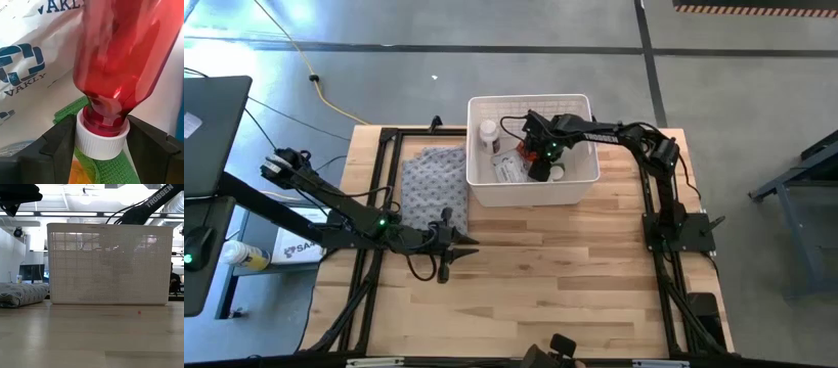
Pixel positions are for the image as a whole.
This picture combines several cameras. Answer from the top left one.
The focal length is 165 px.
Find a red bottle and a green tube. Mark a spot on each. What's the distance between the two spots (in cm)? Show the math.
Red bottle: at (129, 56), depth ≈ 6.3 cm
Green tube: at (95, 163), depth ≈ 11.3 cm
Difference in the image plane ≈ 6.4 cm
Depth difference = 11.3 - 6.3 = 5.0 cm
Straight-line distance = √(difference in the image plane² + depth difference²) = √(6.4² + 5.0²) = 8.1 cm
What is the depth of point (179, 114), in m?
0.135
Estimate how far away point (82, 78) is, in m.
0.073
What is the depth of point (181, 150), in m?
0.061
